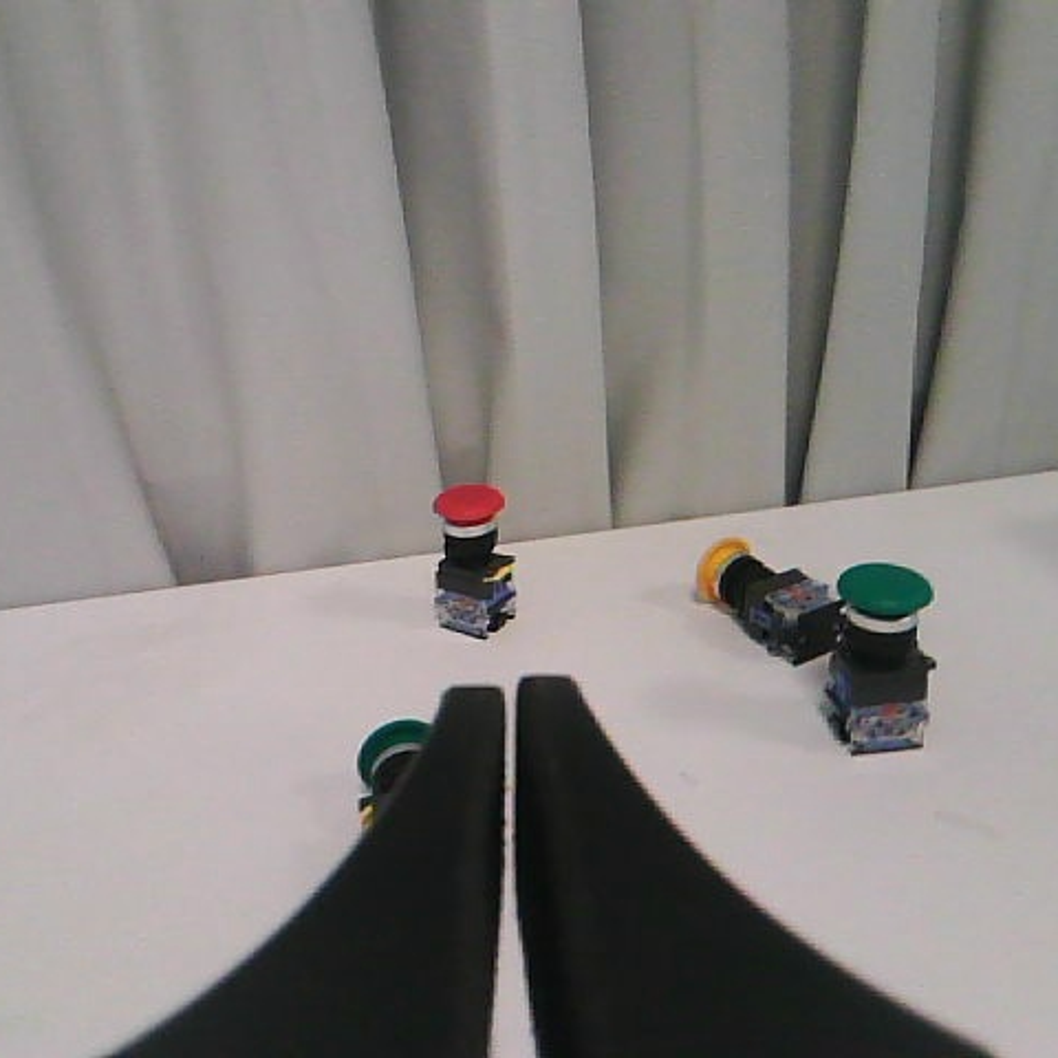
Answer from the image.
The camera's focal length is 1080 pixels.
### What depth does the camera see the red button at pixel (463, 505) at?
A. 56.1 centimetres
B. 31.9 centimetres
A. 56.1 centimetres

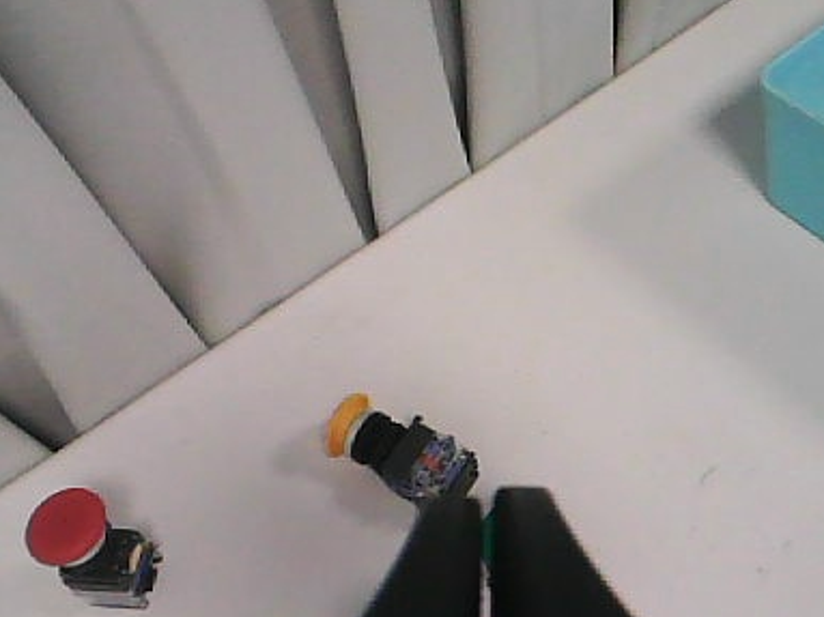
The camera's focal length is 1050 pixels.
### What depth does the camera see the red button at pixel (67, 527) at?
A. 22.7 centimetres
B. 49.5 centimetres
B. 49.5 centimetres

